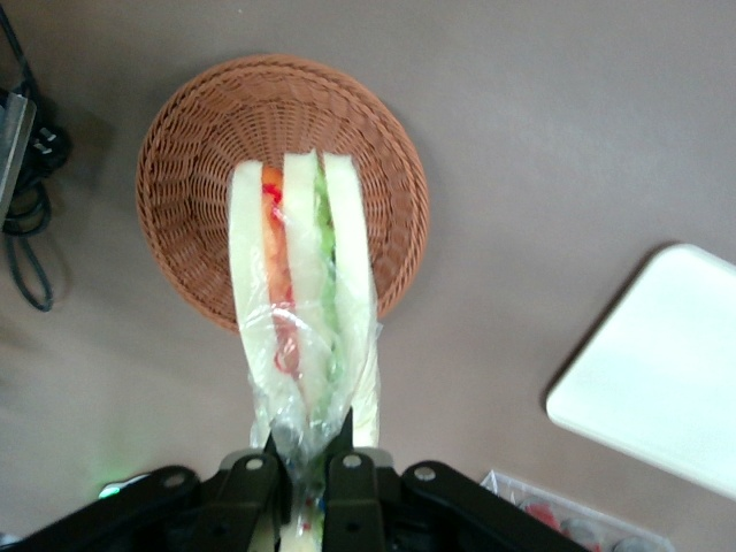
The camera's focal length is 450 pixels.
Q: How far is the spot at pixel x=245, y=45 from the sandwich seen at x=303, y=299?
A: roughly 0.39 m
Q: Depth to the sandwich seen at x=303, y=299, please.
A: roughly 0.14 m
Q: Does the spot at pixel x=220, y=298 appear deeper in the image than the spot at pixel x=245, y=45? Return a boolean.
A: true
Q: Estimate the distance between the camera and the basket seen at x=197, y=162.
A: roughly 0.47 m
Q: is the spot at pixel x=620, y=370 further away than 1 m from cam
Return a boolean.
A: false
Q: Check whether the distance from the camera to the spot at pixel x=580, y=91 exceeds 0.81 m. Return a boolean.
A: false
